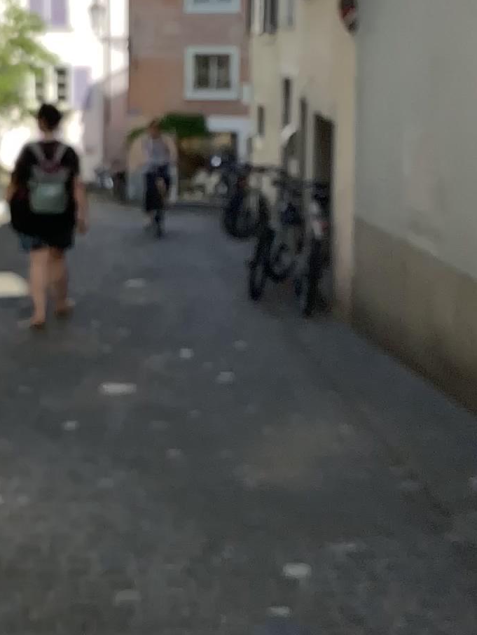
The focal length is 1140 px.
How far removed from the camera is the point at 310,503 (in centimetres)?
446

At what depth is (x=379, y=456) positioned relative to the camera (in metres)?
5.04

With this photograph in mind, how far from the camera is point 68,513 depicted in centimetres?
426

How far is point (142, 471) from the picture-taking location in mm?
4792
